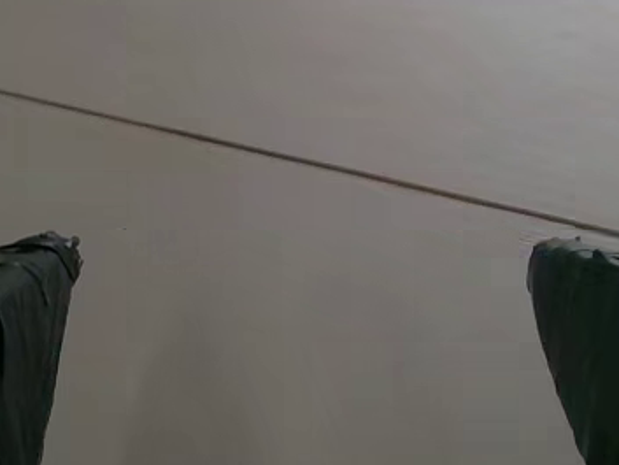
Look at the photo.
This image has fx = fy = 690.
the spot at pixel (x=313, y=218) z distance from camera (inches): 7.1
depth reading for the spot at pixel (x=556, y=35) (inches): 9.3
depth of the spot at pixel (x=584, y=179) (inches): 7.7
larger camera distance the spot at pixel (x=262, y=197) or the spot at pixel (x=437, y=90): spot at pixel (x=437, y=90)
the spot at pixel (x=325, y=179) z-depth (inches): 7.4
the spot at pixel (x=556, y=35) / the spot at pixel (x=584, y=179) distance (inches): 2.6
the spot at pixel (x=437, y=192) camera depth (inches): 7.5
